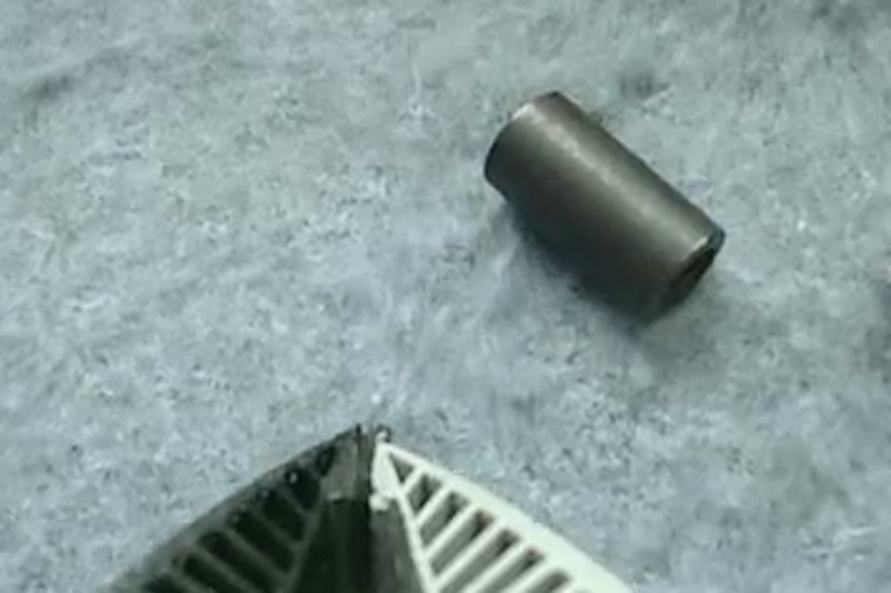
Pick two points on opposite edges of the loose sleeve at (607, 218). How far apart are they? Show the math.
Real span ~ 3.7 cm
Edge pixels: (502, 128), (692, 291)
Span in the image = sqrt((692 - 502)**2 + (291 - 128)**2) = 250 px
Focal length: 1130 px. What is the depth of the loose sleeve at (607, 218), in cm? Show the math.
Depth = focal length * real span / span in the image = 1130 * 3.7 / 250 = 16.7 cm
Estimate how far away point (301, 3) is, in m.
0.200
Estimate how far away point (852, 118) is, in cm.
17.5
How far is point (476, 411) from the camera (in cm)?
17.1
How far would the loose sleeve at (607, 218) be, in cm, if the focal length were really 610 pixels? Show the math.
Depth = focal length * real span / span in the image = 610 * 3.7 / 250 = 9.0 cm
